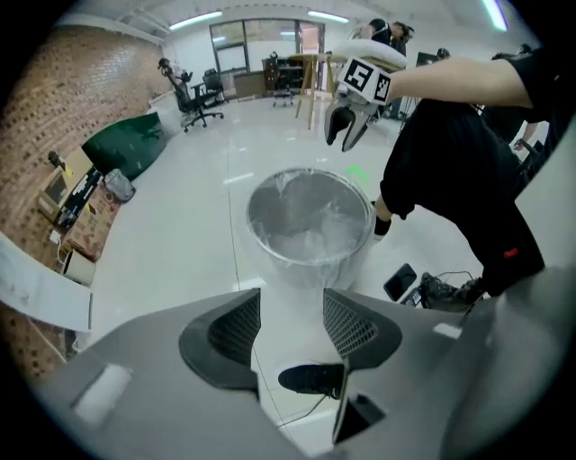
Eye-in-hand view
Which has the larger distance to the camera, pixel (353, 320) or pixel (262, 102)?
pixel (262, 102)

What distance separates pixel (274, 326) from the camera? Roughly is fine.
15 inches

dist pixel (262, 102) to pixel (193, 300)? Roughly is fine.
134 inches

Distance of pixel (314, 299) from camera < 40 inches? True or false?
true

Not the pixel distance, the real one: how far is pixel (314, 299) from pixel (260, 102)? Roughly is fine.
136 inches

